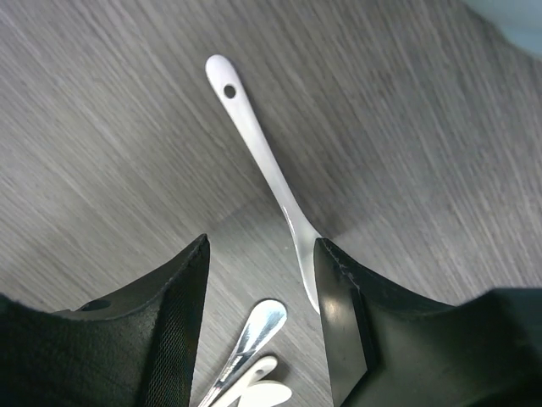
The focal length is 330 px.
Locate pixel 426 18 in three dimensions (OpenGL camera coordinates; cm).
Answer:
(5.4, 6.6, -11.6)

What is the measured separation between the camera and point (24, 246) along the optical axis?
0.161 metres

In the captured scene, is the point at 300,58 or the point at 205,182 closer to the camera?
the point at 300,58

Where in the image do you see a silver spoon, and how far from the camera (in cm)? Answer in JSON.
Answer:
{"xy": [252, 333], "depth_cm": 18.0}

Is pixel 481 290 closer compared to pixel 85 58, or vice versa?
pixel 85 58

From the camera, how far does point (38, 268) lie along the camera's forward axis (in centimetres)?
16.7

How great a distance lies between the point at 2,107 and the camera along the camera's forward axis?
13.3 centimetres

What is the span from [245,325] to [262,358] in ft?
0.087

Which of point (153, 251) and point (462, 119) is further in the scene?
point (153, 251)

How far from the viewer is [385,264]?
0.525 feet

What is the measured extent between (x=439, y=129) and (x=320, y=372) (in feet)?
0.483

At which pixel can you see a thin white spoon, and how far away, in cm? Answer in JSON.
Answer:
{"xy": [255, 139], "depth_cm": 13.5}

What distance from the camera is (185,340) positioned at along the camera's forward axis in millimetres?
102

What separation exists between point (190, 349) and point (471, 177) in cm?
13.0

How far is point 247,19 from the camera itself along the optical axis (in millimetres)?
118

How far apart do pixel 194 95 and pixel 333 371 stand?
112mm

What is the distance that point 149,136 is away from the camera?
137 millimetres

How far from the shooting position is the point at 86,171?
14.4 centimetres

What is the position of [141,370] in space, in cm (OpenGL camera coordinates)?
(-2.6, -3.3, -6.6)
